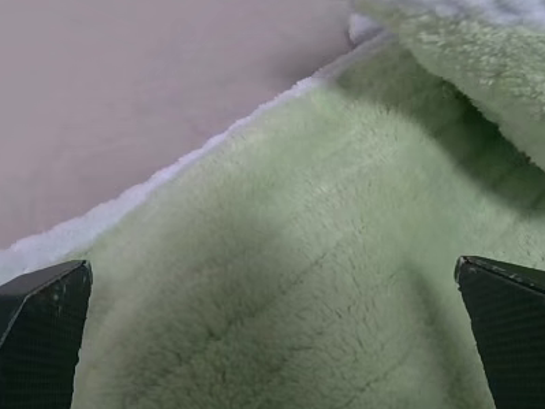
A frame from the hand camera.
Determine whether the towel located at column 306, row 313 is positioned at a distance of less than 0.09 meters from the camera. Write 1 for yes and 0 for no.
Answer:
0
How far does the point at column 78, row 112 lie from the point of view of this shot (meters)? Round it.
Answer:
I'd estimate 0.17 meters.
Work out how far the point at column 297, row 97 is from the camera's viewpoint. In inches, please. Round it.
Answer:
Somewhere near 6 inches.
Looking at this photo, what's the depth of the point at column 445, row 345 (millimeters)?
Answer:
Around 118 millimeters.
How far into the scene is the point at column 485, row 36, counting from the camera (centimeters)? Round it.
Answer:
12 centimeters from the camera.
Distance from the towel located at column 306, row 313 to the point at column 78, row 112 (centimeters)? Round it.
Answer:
About 10 centimeters apart.
